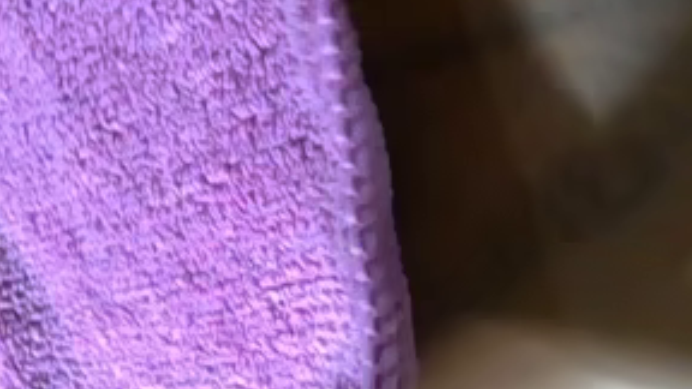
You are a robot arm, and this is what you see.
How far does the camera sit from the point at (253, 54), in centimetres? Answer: 10.3cm or so.
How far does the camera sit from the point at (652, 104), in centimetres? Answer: 8.0cm or so.
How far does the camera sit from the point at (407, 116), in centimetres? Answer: 9.9cm or so.
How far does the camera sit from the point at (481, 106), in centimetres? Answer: 9.2cm or so.
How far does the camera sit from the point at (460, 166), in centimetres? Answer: 9.7cm or so.
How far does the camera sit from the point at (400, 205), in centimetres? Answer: 10.6cm or so.
